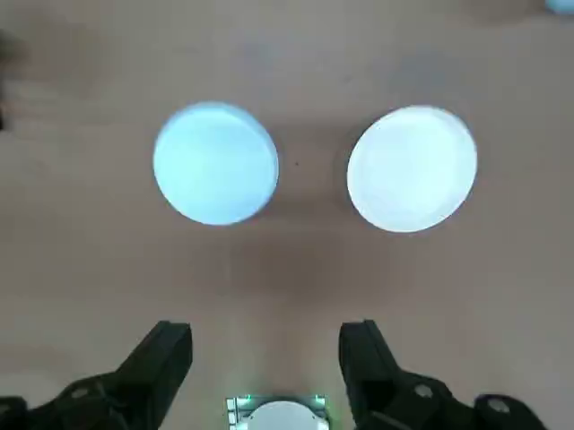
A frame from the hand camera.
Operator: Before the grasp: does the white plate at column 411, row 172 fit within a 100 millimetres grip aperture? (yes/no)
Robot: no
